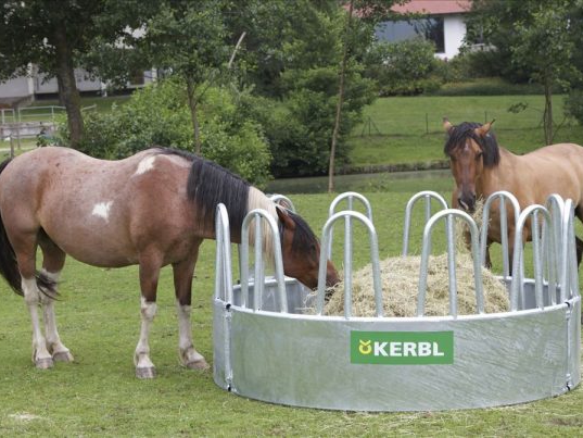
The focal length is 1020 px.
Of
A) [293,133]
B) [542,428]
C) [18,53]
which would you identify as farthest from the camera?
[293,133]

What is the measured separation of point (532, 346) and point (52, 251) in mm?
4479

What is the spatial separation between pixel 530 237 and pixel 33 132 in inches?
1168

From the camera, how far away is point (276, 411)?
6961mm

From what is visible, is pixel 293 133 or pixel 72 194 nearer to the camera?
pixel 72 194

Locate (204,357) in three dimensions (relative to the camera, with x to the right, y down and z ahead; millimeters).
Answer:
(-768, 1220, 8982)

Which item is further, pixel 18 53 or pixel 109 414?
pixel 18 53

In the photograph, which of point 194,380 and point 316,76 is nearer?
point 194,380

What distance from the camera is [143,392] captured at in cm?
770

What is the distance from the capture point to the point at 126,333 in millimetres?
10283

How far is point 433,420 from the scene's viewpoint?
21.5 feet

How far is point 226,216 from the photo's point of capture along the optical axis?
7.37 meters

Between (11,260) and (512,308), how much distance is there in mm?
4692

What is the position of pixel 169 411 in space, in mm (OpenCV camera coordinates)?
(-848, 1341, 7083)

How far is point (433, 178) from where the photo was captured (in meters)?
28.9

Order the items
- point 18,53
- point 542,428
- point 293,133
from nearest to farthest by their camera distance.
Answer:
point 542,428, point 18,53, point 293,133

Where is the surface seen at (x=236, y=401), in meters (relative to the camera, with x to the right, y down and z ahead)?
(-0.40, 1.31, 7.28)

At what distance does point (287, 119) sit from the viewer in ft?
114

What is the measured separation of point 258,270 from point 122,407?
1.40 m

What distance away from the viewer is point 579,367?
7500 mm

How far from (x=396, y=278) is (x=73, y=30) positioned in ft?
54.2

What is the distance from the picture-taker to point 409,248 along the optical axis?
14123 mm

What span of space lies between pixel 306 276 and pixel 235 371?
97 cm
